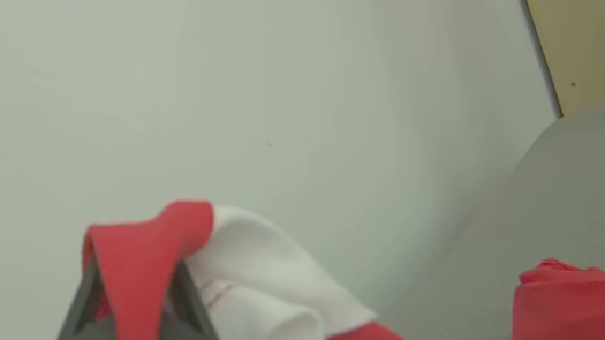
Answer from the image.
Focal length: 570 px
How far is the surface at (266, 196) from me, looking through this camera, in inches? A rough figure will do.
In this image, the depth of the surface at (266, 196) is roughly 40 in.
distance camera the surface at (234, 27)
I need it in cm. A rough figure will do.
From the lens, the surface at (234, 27) is about 101 cm away.
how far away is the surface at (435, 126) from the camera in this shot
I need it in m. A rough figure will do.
In this image, the depth of the surface at (435, 126) is roughly 1.45 m.
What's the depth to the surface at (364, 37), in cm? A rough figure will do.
The surface at (364, 37) sits 129 cm from the camera.
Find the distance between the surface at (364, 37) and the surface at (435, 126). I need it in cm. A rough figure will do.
Between the surface at (364, 37) and the surface at (435, 126), the distance is 30 cm.
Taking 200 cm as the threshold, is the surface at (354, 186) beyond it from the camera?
No
